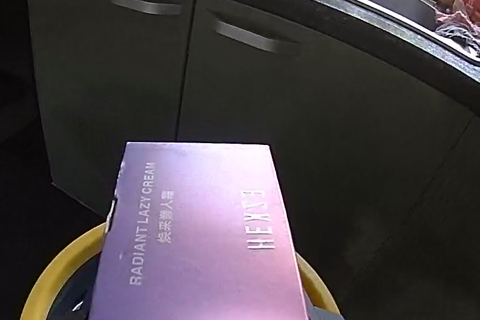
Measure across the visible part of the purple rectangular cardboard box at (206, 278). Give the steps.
Actual size ≈ 5.3 cm
Edge pixels: (96, 276), (300, 281)
Apparent size = √((300 - 96)² + (281 - 276)²) = 204 px
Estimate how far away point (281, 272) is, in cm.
9.4
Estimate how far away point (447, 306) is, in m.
0.54
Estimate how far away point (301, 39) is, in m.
0.43
